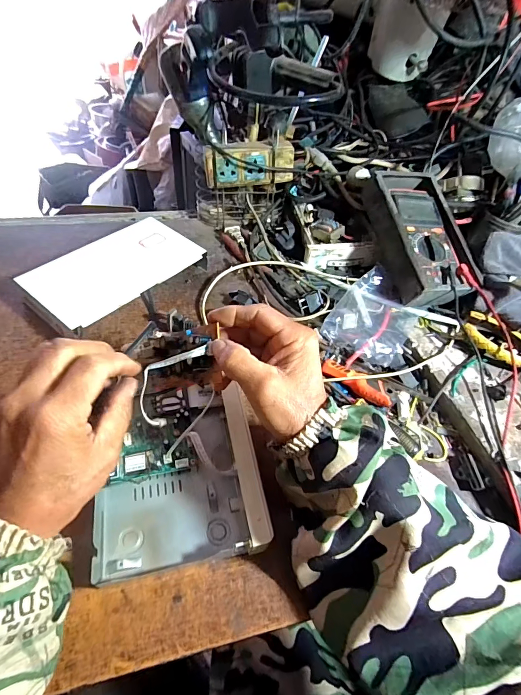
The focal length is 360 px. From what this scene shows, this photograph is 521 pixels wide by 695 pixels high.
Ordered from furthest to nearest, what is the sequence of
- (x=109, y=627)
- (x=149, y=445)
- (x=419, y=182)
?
(x=419, y=182), (x=149, y=445), (x=109, y=627)

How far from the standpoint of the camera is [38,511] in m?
0.23

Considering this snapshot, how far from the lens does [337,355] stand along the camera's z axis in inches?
19.07

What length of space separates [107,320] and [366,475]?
1.255 ft

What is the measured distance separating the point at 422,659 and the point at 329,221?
0.54 metres

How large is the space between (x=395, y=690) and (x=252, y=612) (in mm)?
114

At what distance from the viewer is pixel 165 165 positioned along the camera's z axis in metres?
1.59

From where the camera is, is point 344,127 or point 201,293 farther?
point 344,127

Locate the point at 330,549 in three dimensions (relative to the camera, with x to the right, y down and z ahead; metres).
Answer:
(0.052, 0.150, 0.270)

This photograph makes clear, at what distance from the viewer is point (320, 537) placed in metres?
0.27

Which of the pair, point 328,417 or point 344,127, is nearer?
point 328,417

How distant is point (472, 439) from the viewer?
404mm

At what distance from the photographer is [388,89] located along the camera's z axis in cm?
75.8

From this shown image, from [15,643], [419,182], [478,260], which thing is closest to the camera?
[15,643]

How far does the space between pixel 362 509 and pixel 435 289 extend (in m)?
0.33

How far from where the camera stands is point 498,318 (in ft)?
1.51

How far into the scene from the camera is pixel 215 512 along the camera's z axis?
346 mm

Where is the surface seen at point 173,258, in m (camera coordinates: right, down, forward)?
(-0.126, -0.128, 0.523)

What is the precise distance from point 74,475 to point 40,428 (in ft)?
0.14

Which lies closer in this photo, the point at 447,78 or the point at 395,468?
the point at 395,468

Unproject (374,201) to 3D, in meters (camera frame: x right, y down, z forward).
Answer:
(0.173, -0.222, 0.553)

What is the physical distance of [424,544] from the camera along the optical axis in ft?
0.84

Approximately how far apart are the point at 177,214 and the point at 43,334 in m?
0.34
